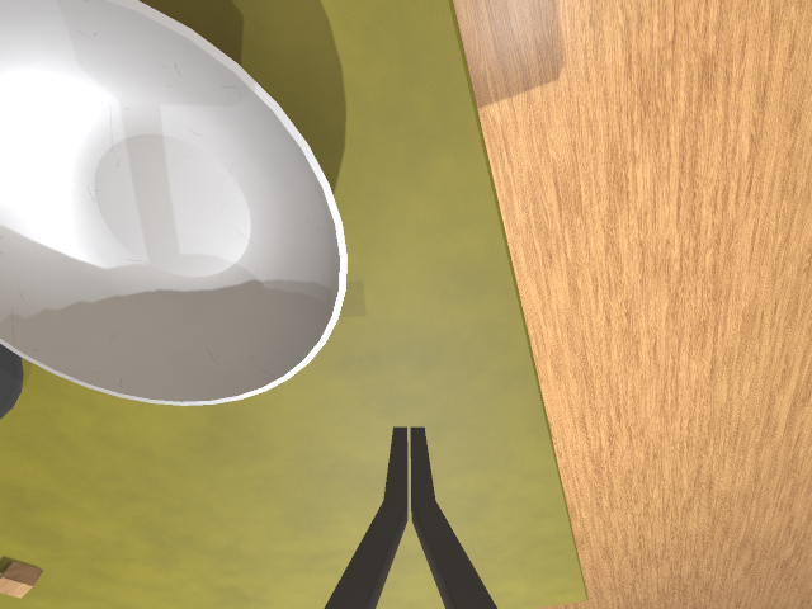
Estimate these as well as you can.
What advance is still needed to bring the fingertips level with the bowl @ (155, 211)? Roughly is fine. Looks like 11 cm.
What's the along-axis gap between the gripper tips and the point at (270, 235)? Roughly is fine. 11 cm.
Robot self-check: advance 29 cm in gripper direction; still short of the point at (189, 253)? (yes/no) no
What's the left-right separation from the fingertips to the point at (371, 419)? Roughly is fine. 3 cm to the left or so.
